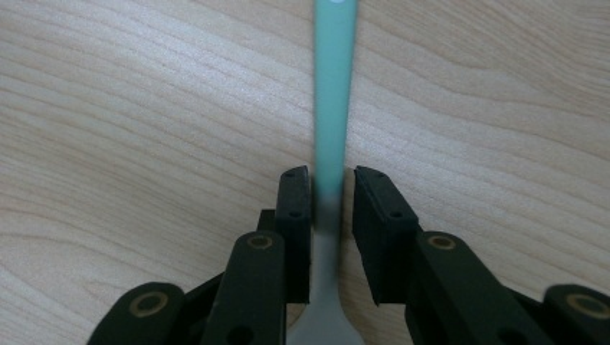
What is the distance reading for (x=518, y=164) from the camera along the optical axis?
0.379 ft

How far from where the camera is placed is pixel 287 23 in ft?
0.37

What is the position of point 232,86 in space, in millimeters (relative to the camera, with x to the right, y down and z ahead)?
(-26, -31, 112)

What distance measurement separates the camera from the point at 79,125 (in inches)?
4.42

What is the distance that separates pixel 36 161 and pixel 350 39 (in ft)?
0.39

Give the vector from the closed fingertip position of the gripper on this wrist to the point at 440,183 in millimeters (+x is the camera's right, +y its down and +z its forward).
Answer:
(42, -2, 4)

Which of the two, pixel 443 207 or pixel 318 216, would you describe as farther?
pixel 443 207

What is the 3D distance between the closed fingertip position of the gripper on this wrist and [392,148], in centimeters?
2.8

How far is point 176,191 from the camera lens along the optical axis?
115 millimetres

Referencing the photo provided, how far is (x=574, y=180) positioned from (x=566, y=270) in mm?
35

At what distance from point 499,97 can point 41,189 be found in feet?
0.56

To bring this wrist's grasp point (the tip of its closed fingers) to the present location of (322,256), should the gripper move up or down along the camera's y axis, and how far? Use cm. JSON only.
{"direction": "down", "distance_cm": 2.0}

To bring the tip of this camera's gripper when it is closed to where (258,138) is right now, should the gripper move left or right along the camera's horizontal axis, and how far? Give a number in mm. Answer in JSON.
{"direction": "left", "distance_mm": 26}

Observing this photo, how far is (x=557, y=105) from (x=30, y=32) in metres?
0.19

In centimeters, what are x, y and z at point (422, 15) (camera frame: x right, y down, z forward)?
(4.3, -5.7, 11.2)

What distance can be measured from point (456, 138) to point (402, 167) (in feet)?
0.07

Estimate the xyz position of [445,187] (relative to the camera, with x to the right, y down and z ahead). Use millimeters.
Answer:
(53, 6, 117)

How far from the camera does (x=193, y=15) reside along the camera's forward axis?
0.364ft

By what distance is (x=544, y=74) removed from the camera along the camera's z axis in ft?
0.37

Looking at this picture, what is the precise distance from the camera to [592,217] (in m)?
0.12

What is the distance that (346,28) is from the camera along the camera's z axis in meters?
0.10

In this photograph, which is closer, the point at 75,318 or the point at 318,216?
the point at 318,216

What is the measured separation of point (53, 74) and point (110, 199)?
0.05 metres

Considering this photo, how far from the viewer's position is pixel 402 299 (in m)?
0.08
